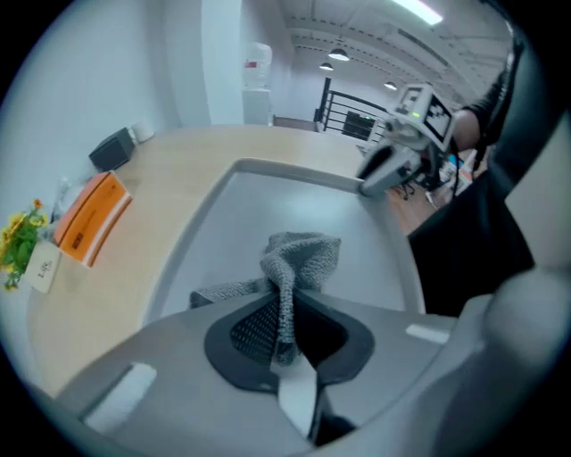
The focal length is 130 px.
Are the camera and pixel x=351, y=286 separated by more than 300 mm? Reply YES or NO.
NO
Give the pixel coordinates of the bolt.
There isn't a bolt in this view.
What's the distance to pixel x=391, y=120 from the camera position, in mm?
roughly 154 mm
